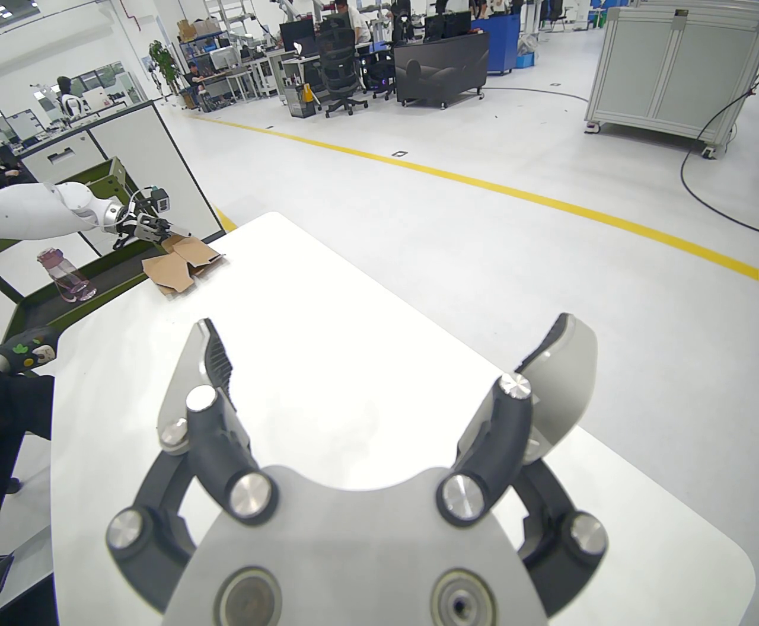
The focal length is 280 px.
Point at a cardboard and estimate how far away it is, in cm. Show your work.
Location: (172, 270)
Opposite edges: (155, 283), (202, 242)
Size in the image = √((202 - 155)² + (283 - 242)²) = 62 px
Actual size ≈ 14.0 cm
Depth = focal length × actual size / size in the image = 280 × 14.0 / 62 = 63.2 cm
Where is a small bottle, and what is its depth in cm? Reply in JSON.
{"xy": [75, 287], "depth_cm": 85.3}
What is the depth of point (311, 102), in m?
3.256
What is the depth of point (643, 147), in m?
1.921
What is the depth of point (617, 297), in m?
1.132
